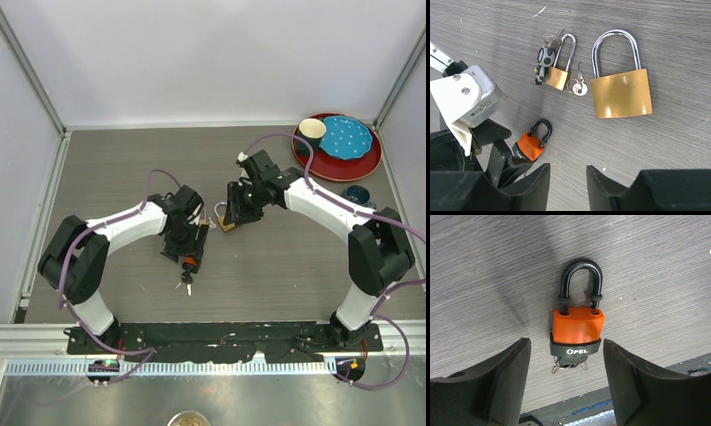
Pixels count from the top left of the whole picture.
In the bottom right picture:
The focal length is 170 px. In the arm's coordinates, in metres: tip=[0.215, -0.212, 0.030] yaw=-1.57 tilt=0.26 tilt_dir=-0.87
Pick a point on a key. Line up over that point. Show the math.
Key: pixel (570, 366)
Where the gripper would land: (567, 342)
Gap right in the image: about 0.004 m
Gap up in the image: about -0.040 m
Image right, in the arm's axes = (cos(yaw), sin(yaw)) = (cos(-1.57), sin(-1.57)) = (0.001, -1.000)
Image up, in the arm's axes = (-sin(yaw), cos(yaw)) = (1.000, 0.001)
Move = gap right * image right + gap up * image up = 0.004 * (0.001, -1.000) + (-0.040) * (1.000, 0.001) = (-0.040, -0.004) m
Target = tip + move = (0.215, -0.212) + (-0.040, -0.004) = (0.175, -0.216) m
Length of the move = sqrt((-0.040)^2 + (-0.004)^2) = 0.040 m
Lined up before moving (within 0.02 m)? 0.040 >= 0.02, so no
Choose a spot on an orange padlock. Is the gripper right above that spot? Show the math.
Orange padlock: pixel (577, 324)
Where the gripper would land: (567, 342)
Gap right in the image: about 0.009 m
Gap up in the image: about 0.019 m
Image right, in the arm's axes = (cos(yaw), sin(yaw)) = (cos(-1.57), sin(-1.57)) = (0.001, -1.000)
Image up, in the arm's axes = (-sin(yaw), cos(yaw)) = (1.000, 0.001)
Move = gap right * image right + gap up * image up = 0.009 * (0.001, -1.000) + 0.019 * (1.000, 0.001) = (0.019, -0.009) m
Target = tip + move = (0.215, -0.212) + (0.019, -0.009) = (0.234, -0.221) m
Length of the move = sqrt(0.019^2 + (-0.009)^2) = 0.021 m
Lined up (within 0.02 m)? 0.021 >= 0.02, so no
